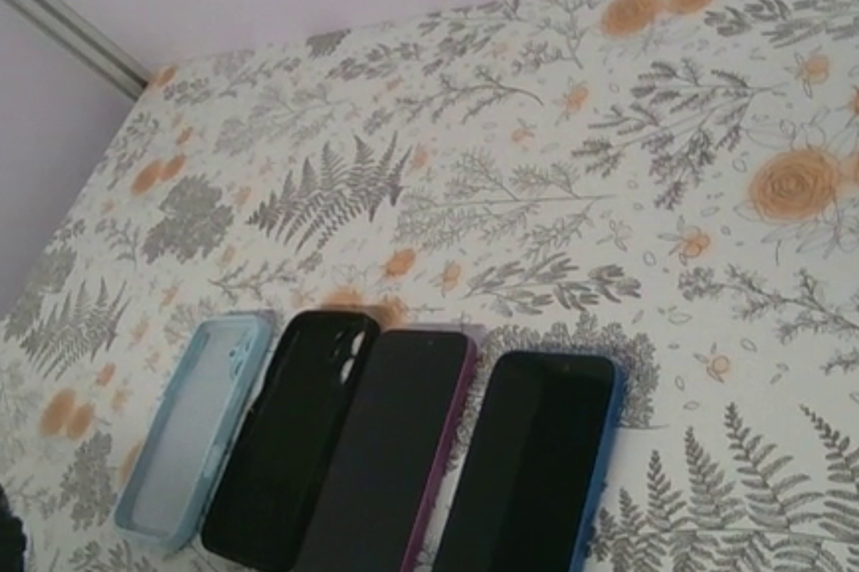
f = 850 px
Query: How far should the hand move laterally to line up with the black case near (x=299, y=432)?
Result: left by 8.7 cm
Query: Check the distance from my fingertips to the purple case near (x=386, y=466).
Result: 35.0 cm
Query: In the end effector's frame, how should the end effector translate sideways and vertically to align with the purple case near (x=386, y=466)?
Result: left by 3.3 cm, down by 22.2 cm
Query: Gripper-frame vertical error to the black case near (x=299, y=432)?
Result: down by 24.2 cm
